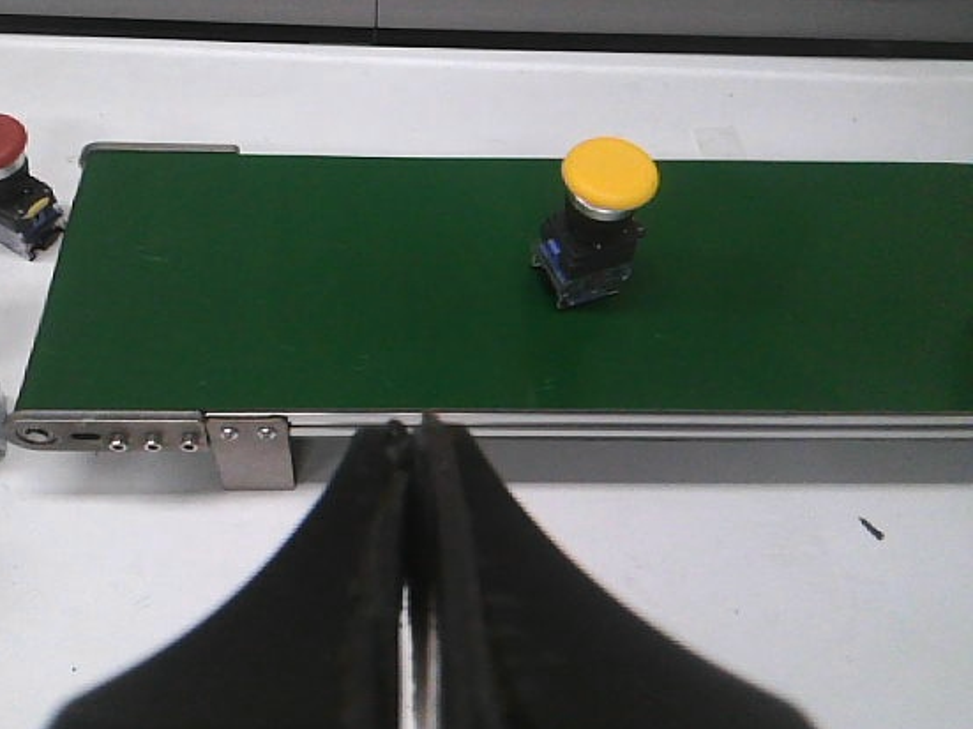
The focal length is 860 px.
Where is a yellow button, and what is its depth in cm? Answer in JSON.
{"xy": [606, 172], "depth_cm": 34.6}
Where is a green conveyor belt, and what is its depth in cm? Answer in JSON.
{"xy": [228, 283], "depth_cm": 39.3}
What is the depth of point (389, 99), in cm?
57.3
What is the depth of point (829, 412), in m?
0.367
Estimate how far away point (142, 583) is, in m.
0.379
